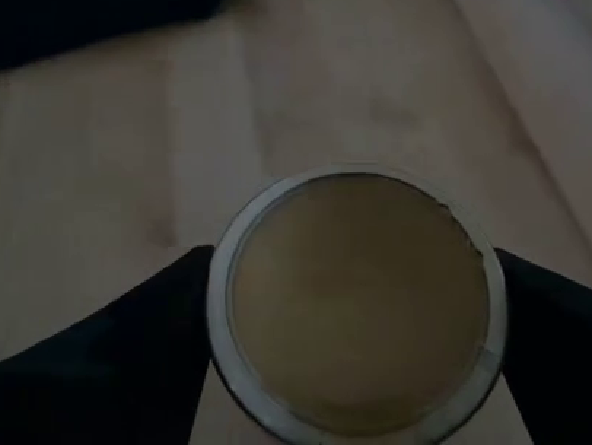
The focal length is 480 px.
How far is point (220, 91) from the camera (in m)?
0.270
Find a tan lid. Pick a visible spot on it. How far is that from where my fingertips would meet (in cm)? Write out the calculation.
Where the fingertips would meet: at (357, 265), depth ≈ 10.9 cm
Tan lid: at (352, 302), depth ≈ 9.0 cm
Ahead = object depth - fingertip depth = 9.0 - 10.9 = -1.9 cm
Right of the fingertips ≈ -0.3 cm
Down from the fingertips ≈ 0.4 cm
Total distance = √(ahead² + right² + down²) = √((-1.9)² + (-0.3)² + 0.4²) = 2.0 cm
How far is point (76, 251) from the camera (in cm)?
22.0
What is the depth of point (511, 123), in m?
0.249
